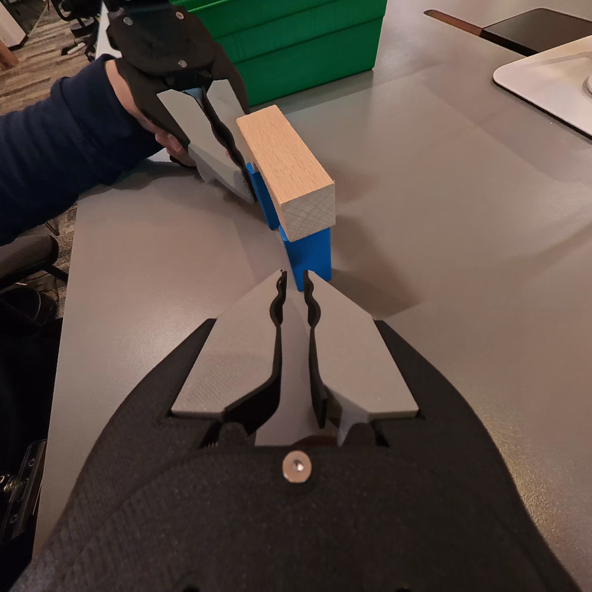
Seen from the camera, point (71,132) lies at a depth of 264 millimeters.
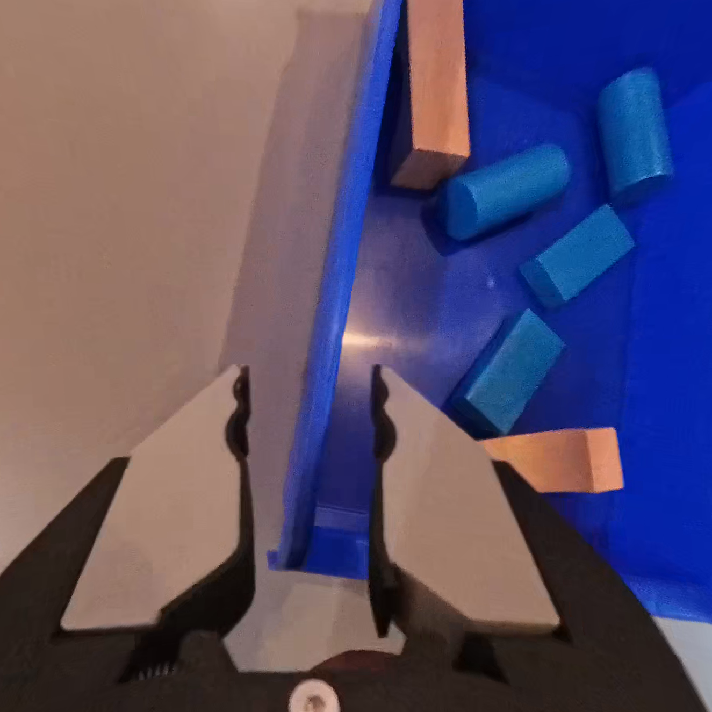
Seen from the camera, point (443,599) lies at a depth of 62 millimeters.
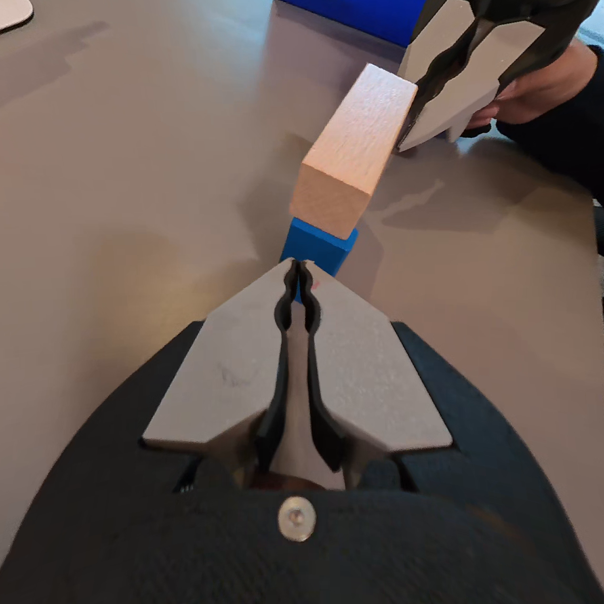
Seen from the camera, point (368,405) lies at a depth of 73 millimeters.
